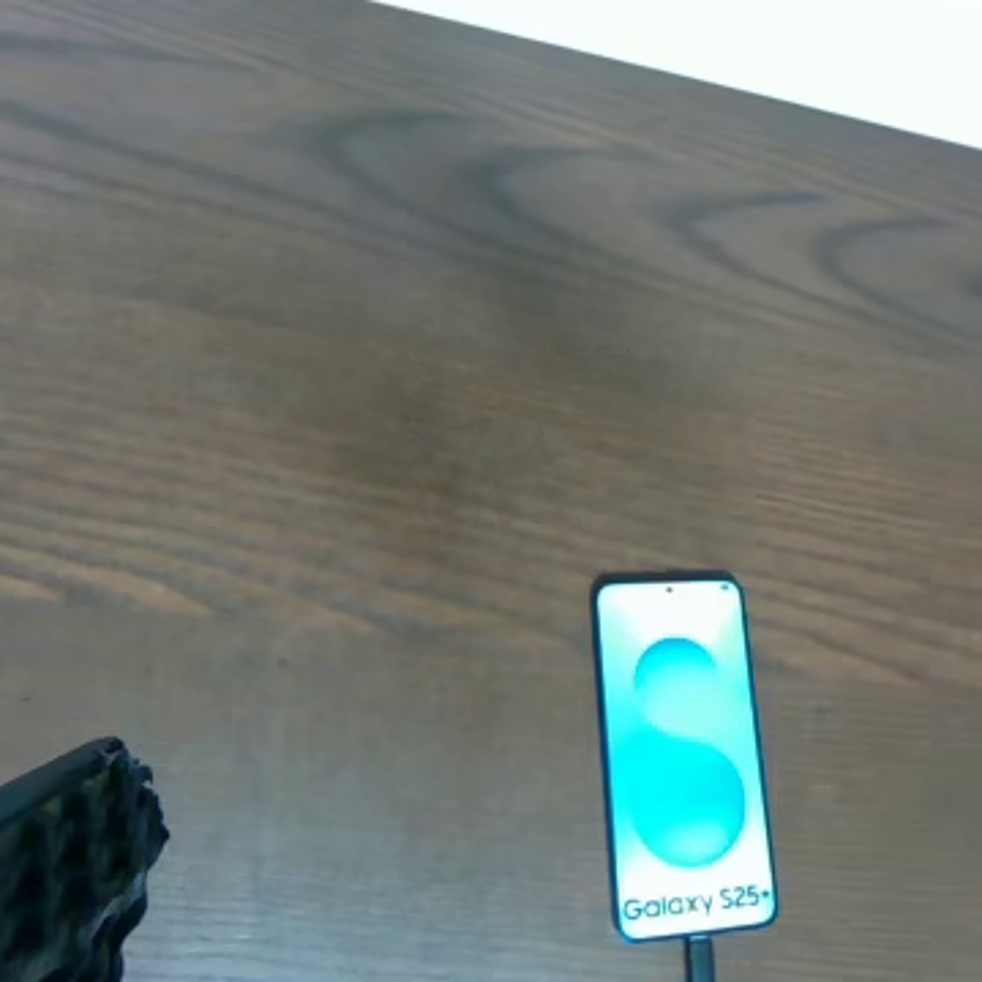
How far is it from the fingertips to the phone?
1: 0.50 metres 2: 0.33 metres
Answer:
2: 0.33 metres
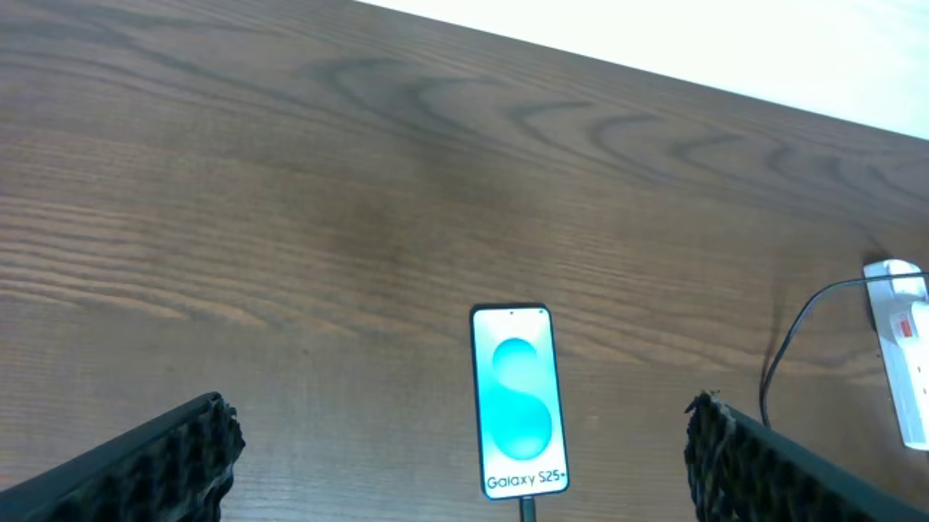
How far is it from the fingertips to the phone?
1: 0.23 metres 2: 0.66 metres 3: 0.47 metres 4: 0.33 metres
Answer:
4: 0.33 metres
